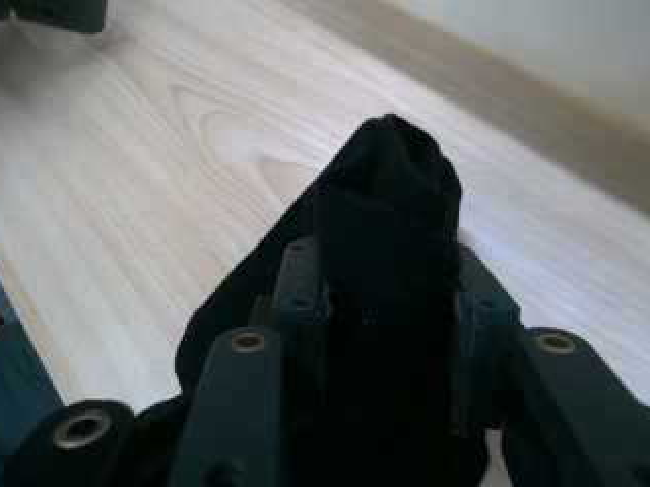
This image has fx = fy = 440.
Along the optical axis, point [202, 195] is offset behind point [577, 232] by 6 centimetres.
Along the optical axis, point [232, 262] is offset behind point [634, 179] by 4 centimetres.
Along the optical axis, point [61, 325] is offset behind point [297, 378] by 12 centimetres.
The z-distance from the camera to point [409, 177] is 9 centimetres.
